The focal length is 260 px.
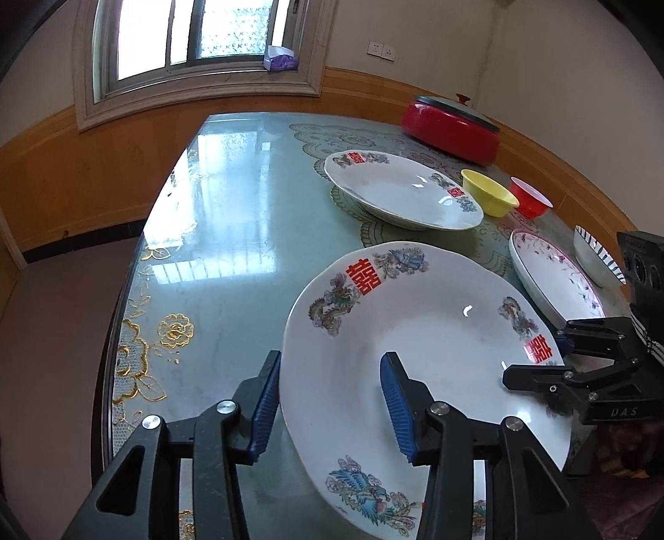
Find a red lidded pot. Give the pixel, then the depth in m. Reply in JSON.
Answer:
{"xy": [453, 125], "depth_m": 0.586}

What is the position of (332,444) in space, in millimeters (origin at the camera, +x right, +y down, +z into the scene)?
(0, 72, 90)

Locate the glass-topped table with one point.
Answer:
[216, 248]

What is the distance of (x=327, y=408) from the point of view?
103 millimetres

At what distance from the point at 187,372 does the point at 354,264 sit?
0.126m

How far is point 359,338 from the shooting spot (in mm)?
147

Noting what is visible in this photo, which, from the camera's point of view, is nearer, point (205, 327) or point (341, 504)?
point (341, 504)

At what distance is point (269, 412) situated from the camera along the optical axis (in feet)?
0.278

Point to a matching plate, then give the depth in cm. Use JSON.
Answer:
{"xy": [402, 193], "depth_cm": 33.7}

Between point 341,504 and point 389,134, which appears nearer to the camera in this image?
point 341,504

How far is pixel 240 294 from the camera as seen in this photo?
0.183 meters

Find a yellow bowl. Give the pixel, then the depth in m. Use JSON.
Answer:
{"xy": [488, 193], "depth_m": 0.340}

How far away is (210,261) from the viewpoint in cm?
20.2

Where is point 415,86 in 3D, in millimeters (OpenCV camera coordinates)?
(512, -1160, 1262)

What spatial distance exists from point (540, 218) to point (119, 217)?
6.569 feet

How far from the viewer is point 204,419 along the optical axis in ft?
0.216

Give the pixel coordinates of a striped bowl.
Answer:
(597, 256)

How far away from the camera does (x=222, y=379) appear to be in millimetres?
135

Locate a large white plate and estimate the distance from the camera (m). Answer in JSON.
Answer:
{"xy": [428, 344], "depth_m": 0.161}

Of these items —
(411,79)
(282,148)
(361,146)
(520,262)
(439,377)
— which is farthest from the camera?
(411,79)

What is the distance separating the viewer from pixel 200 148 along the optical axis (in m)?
0.402

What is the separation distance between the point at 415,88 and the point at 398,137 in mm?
1011
